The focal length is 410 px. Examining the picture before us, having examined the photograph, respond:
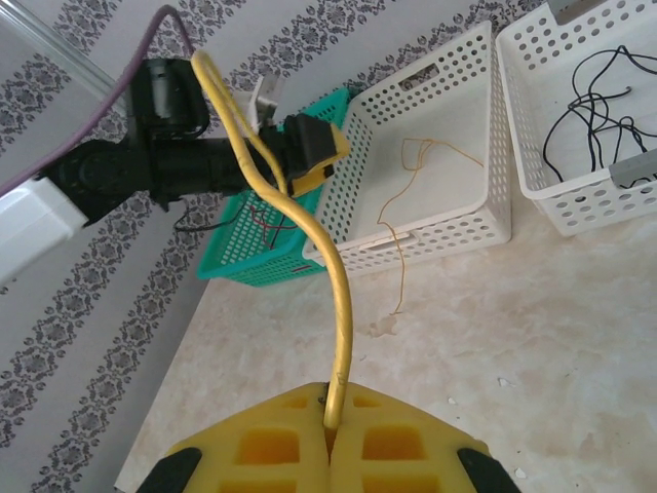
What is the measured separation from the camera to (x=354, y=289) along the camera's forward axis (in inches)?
21.96

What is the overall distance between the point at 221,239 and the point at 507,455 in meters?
0.561

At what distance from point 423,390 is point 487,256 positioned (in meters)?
0.160

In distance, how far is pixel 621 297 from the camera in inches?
12.98

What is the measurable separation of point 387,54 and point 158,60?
41.0 cm

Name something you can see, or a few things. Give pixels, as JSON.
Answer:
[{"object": "thicker yellow cable", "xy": [309, 220]}]

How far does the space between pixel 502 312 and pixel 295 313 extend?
1.047ft

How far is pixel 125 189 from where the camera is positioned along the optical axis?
347 mm

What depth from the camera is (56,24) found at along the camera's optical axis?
0.777 metres

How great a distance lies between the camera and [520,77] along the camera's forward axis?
0.515 metres

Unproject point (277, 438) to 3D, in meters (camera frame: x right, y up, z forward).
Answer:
(-0.009, -0.033, 0.072)

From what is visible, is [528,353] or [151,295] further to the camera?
[151,295]

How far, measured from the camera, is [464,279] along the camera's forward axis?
1.457 ft

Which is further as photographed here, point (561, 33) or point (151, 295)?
point (151, 295)

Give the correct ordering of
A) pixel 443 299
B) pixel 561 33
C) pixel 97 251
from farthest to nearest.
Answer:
pixel 97 251, pixel 561 33, pixel 443 299

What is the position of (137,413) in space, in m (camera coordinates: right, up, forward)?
(-0.384, -0.325, 0.802)

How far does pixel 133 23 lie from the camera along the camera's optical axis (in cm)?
72.8

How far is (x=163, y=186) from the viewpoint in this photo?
37.8 centimetres
